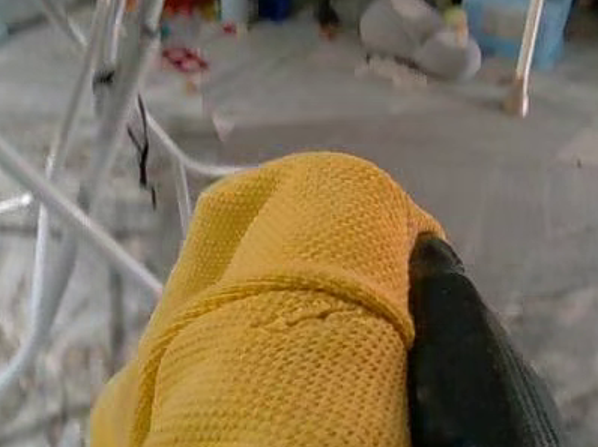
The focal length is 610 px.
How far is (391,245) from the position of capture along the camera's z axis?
0.074 m

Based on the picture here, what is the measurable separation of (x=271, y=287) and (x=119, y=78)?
2.062 feet

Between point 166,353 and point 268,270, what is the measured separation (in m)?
0.015

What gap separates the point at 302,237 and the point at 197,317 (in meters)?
0.015

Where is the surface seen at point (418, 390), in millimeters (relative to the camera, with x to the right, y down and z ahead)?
(12, 17, 59)

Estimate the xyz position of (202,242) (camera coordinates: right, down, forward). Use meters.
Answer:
(-0.016, 0.003, 0.100)

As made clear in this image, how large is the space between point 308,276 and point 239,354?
0.011m

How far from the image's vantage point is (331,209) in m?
0.075

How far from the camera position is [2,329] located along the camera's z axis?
1.062 meters

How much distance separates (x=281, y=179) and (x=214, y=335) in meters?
0.032

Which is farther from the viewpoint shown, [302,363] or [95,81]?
[95,81]

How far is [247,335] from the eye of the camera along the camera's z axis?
0.198 feet

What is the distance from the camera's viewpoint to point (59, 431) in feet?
3.056

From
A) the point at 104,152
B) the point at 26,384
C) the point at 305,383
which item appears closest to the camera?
the point at 305,383

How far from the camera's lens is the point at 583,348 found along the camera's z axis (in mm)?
1062

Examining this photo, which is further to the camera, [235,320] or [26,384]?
[26,384]

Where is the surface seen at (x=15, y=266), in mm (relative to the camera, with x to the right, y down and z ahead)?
(-531, 81, 1169)

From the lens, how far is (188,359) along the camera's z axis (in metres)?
0.064

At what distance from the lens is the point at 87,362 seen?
1019 millimetres

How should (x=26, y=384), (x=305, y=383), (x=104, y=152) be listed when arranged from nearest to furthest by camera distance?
(x=305, y=383)
(x=104, y=152)
(x=26, y=384)

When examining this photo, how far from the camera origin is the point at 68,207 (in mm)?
699
